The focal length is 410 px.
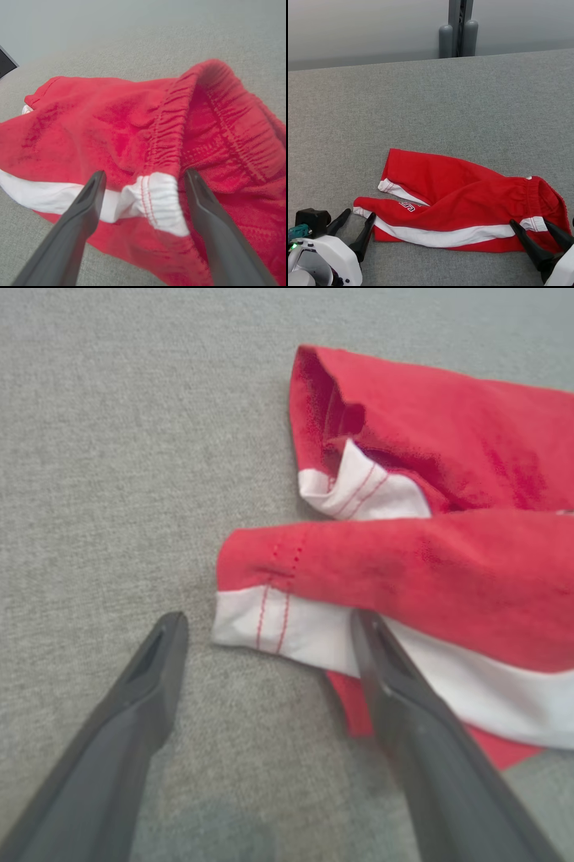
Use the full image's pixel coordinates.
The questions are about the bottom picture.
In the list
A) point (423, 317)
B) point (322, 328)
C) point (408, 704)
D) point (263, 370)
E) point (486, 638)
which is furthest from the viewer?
point (423, 317)

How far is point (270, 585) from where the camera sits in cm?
10.2

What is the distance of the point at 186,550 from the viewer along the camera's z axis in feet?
0.396

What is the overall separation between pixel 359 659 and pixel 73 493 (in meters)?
0.094

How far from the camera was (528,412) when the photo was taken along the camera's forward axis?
0.167 meters

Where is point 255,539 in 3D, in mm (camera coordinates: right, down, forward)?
(-7, -8, 100)

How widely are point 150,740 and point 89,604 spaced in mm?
44

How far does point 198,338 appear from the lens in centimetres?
18.3

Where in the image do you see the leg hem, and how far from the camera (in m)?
(280,629), 0.105 m

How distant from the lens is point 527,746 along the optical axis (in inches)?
4.30

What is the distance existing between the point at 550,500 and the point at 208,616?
125 mm

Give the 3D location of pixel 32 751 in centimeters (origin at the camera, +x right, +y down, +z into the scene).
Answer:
(-5.5, 3.8, 8.5)

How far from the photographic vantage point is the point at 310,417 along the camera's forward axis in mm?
153

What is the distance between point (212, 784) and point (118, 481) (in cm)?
9.1

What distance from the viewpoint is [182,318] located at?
19.1cm

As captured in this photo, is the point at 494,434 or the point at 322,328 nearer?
the point at 494,434

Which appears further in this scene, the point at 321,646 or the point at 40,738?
the point at 321,646

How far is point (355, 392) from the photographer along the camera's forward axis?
14.0cm
